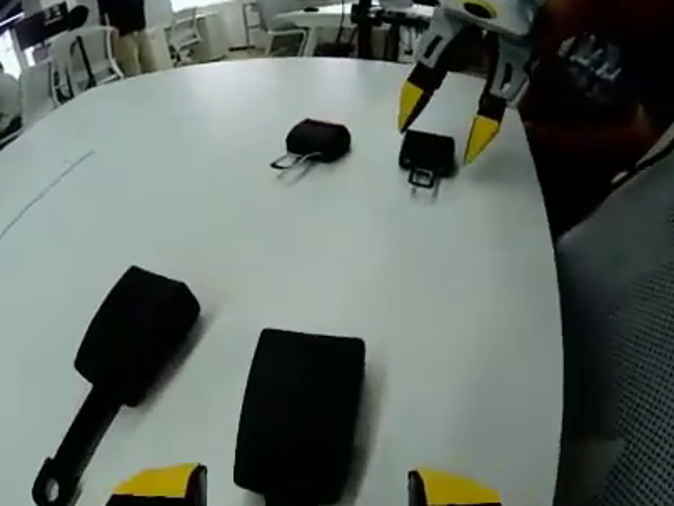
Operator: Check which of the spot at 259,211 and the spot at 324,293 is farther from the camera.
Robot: the spot at 259,211
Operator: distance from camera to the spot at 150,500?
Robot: 6.6 centimeters
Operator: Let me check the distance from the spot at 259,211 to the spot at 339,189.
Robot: 6.7 centimeters
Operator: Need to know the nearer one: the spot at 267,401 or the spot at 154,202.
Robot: the spot at 267,401
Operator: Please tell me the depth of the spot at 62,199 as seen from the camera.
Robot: 31.1 centimeters
